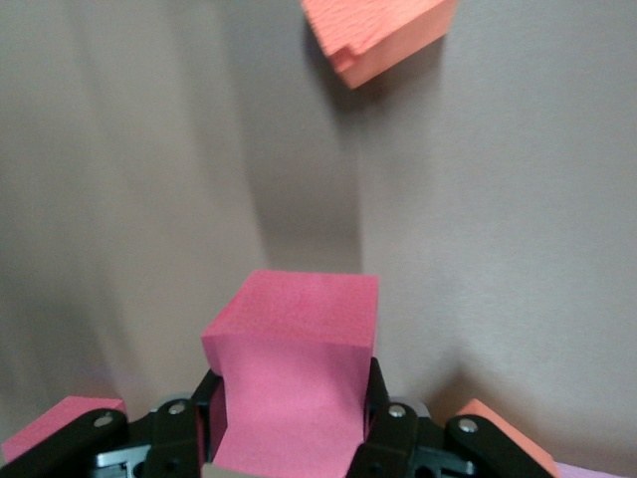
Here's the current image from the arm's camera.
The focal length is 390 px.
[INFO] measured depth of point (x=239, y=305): 14.7 centimeters
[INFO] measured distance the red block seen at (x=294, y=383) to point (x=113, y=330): 24.2 centimeters
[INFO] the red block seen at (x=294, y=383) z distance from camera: 13.1 centimeters
